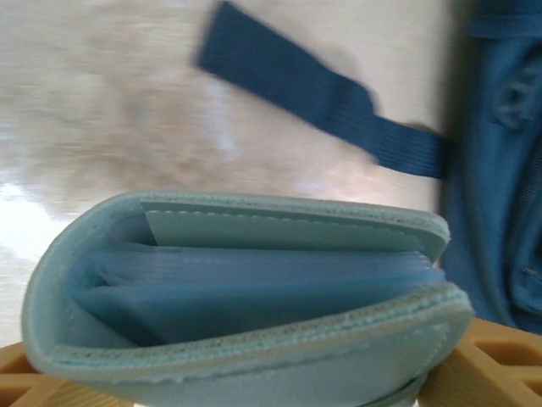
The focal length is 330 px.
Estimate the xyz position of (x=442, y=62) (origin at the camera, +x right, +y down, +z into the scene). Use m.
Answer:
(0.091, -0.072, 0.171)

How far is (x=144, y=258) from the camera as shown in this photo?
0.192 ft

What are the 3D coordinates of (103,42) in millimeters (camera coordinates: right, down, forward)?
(-53, -52, 107)

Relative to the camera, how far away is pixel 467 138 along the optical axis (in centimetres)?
15.7

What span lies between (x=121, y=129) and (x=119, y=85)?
1.5cm

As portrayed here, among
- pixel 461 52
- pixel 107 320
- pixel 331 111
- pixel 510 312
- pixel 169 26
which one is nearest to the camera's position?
pixel 107 320

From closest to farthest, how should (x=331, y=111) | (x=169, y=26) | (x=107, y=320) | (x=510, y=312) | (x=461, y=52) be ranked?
(x=107, y=320)
(x=169, y=26)
(x=331, y=111)
(x=461, y=52)
(x=510, y=312)

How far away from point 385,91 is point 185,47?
98 mm

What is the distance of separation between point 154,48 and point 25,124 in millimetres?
49

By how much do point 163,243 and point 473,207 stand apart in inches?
6.55

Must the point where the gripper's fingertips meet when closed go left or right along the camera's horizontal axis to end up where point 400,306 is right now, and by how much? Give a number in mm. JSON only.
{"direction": "right", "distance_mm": 19}

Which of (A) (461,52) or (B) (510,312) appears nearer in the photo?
(A) (461,52)

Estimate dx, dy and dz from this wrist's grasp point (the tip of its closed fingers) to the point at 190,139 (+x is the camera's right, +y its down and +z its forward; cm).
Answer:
(-3.1, -5.9, 3.7)

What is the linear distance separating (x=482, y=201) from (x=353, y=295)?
0.480 ft

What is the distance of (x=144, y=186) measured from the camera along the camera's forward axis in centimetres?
12.9

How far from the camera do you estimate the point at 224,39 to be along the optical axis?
4.67 inches

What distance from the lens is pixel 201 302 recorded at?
0.055 m

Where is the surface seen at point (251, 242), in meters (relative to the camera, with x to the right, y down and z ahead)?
(-0.003, 0.008, 0.061)

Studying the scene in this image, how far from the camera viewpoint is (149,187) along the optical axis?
13.2 centimetres

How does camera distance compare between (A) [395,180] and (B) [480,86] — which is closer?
(B) [480,86]

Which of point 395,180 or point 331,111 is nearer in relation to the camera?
point 331,111

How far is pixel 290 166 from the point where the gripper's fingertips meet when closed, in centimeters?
8.1

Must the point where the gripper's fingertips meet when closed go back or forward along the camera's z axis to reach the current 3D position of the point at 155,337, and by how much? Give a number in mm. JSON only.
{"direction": "back", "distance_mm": 32}

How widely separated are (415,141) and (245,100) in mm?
99

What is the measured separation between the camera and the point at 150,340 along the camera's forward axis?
64 millimetres

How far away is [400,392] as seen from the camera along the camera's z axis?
0.218 ft

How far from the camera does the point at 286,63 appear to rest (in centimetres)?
12.6
